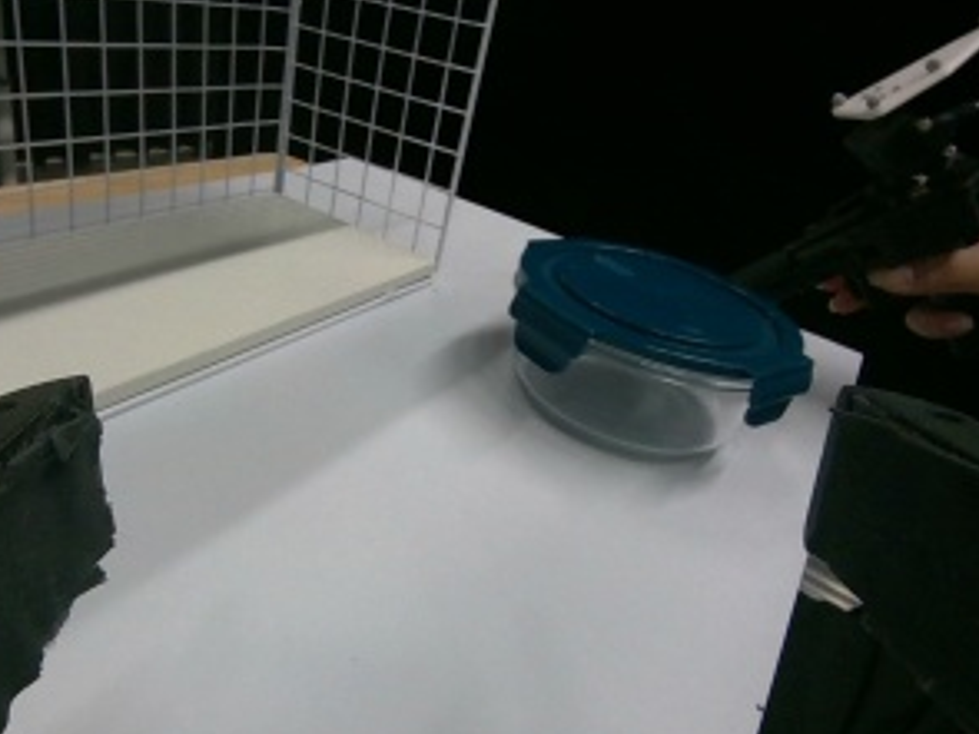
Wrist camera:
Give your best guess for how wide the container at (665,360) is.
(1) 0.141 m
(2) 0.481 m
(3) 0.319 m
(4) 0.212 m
1

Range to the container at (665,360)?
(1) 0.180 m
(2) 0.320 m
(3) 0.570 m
2

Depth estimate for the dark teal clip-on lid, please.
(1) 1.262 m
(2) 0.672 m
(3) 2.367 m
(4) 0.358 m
4

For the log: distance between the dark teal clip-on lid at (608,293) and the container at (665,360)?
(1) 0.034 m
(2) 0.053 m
2

